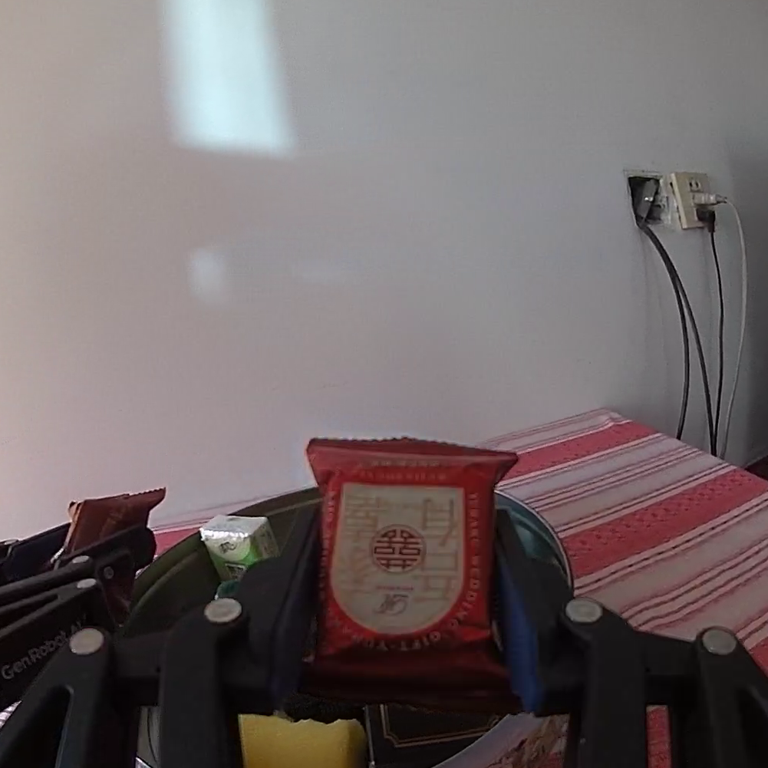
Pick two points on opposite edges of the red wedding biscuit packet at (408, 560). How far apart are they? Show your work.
True size ~ 3.6 cm
Opposite edges: (322, 553), (491, 567)
Size in pixels = sqrt((491 - 322)**2 + (567 - 553)**2) = 170 px
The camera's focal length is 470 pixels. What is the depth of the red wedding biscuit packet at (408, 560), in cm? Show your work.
Distance from the camera = focal length * true size / size in pixels = 470 * 3.6 / 170 = 10.0 cm
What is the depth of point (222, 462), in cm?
57.9
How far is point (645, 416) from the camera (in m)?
0.718
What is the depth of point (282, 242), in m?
0.532
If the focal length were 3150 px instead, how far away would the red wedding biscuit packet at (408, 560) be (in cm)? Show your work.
Distance from the camera = focal length * true size / size in pixels = 3150 * 3.6 / 170 = 66.7 cm
